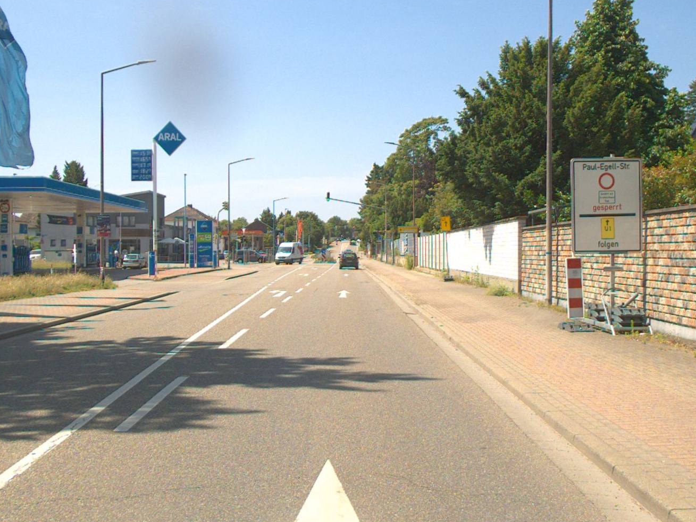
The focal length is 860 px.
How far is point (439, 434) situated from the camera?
723 centimetres

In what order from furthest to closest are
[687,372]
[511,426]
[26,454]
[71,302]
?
1. [71,302]
2. [687,372]
3. [511,426]
4. [26,454]

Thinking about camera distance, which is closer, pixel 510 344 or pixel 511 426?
pixel 511 426

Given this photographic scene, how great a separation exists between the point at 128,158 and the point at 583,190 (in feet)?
138

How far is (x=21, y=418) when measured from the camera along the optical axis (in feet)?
26.0

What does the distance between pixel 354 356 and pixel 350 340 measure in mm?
2389

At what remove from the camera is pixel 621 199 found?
1528cm

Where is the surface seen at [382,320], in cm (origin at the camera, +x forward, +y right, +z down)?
(1942, 76, 128)

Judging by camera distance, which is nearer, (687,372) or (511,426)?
(511,426)

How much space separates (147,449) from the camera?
21.7 ft

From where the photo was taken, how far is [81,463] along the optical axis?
6.18 m

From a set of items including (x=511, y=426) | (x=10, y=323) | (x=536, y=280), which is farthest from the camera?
(x=536, y=280)

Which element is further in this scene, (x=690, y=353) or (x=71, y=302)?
(x=71, y=302)

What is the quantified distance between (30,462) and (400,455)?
106 inches

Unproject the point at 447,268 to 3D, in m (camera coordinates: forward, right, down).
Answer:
(43.71, 5.05, 0.35)

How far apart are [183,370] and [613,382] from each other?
17.0 feet

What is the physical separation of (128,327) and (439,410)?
10.9 meters

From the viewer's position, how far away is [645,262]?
1540 centimetres

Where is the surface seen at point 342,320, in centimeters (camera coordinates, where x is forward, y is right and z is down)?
(1912, -13, 126)

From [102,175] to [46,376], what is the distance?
25.3 m

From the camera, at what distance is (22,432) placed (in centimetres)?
731

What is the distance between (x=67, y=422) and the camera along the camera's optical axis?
7636 mm

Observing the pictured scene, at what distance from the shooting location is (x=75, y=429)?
7354mm
